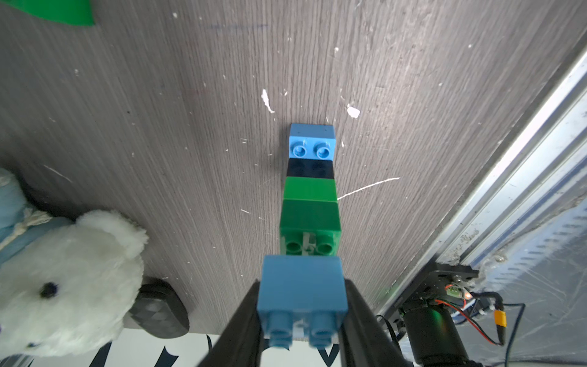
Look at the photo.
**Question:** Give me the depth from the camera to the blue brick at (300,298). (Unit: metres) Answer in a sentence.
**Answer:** The estimated depth of the blue brick at (300,298) from the camera is 0.071 metres.

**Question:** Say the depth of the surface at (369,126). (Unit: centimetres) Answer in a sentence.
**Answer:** Along the camera's viewing axis, the surface at (369,126) is 15.1 centimetres out.

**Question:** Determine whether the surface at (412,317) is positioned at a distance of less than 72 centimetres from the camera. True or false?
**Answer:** True.

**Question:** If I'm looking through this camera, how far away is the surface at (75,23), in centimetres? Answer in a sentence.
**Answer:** The camera sees the surface at (75,23) at a depth of 11.3 centimetres.

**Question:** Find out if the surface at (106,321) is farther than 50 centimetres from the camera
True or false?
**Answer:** False.

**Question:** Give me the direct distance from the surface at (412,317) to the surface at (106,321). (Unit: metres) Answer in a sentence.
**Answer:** The real-world distance between the surface at (412,317) and the surface at (106,321) is approximately 0.377 metres.

